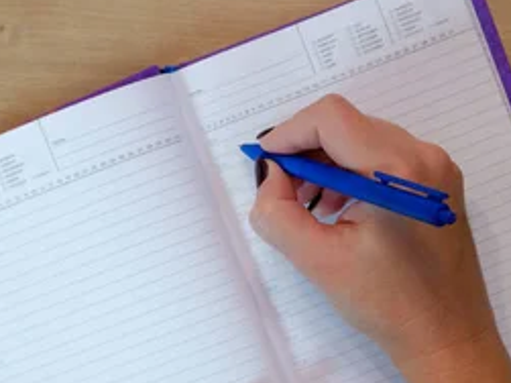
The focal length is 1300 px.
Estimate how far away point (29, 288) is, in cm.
62.4
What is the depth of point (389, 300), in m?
0.59
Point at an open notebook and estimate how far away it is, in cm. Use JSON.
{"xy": [184, 278], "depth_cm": 62.3}
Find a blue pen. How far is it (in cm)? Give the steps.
Position in the image: (365, 186)
Endpoints: (243, 149), (457, 216)
Size in the image = √((457 − 243)² + (216 − 149)²) = 224 px
Actual size ≈ 9.6 cm
Depth = focal length × actual size ÷ size in the image = 1300 × 9.6 ÷ 224 = 55.7 cm
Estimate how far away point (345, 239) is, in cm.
58.5
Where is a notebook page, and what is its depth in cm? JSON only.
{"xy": [436, 104], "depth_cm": 63.1}
